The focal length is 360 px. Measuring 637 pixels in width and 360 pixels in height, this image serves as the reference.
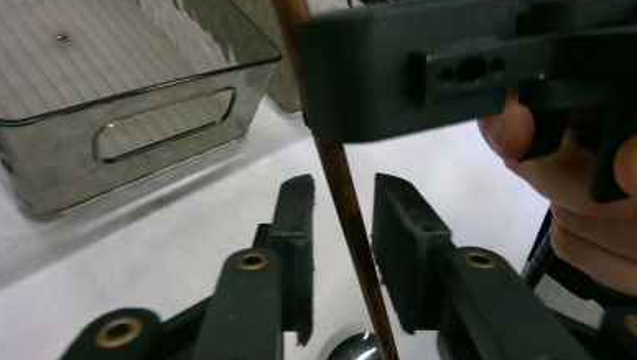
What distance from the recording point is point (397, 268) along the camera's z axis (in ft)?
0.33

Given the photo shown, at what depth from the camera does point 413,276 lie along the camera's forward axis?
0.295 ft

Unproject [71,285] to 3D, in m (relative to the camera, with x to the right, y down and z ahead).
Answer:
(-0.121, 0.052, 0.173)

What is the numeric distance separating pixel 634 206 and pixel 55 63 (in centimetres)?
30.8

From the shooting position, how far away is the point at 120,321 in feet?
0.22

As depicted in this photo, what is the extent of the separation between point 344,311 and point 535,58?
0.20m

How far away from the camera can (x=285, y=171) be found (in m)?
0.27

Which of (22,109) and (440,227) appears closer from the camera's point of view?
(440,227)

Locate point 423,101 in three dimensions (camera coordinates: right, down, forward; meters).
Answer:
(0.017, -0.013, 0.057)

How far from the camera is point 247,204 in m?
0.24

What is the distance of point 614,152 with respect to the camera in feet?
0.22

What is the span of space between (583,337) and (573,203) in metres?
0.04

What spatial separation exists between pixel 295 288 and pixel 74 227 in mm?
160

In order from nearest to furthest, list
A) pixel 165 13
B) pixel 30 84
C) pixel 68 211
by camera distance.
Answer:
pixel 68 211, pixel 30 84, pixel 165 13

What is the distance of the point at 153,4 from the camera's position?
0.969 feet

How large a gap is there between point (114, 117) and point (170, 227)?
0.249ft

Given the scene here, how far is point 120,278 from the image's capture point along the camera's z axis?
184 mm

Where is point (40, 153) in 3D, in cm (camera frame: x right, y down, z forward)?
(-11.7, -1.1, 14.7)

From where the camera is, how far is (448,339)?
87 mm

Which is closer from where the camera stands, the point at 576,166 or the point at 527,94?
the point at 527,94

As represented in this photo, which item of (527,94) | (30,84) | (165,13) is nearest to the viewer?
(527,94)

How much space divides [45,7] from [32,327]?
23.5 centimetres
